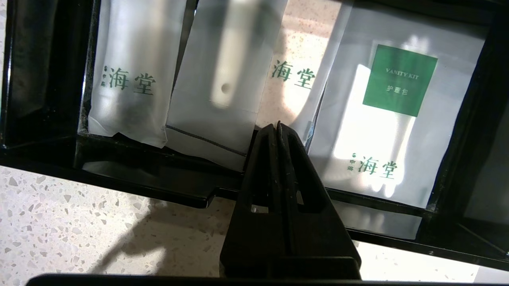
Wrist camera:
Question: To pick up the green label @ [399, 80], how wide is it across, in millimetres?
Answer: about 28 mm

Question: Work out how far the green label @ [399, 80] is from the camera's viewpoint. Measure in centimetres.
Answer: about 12.0 cm

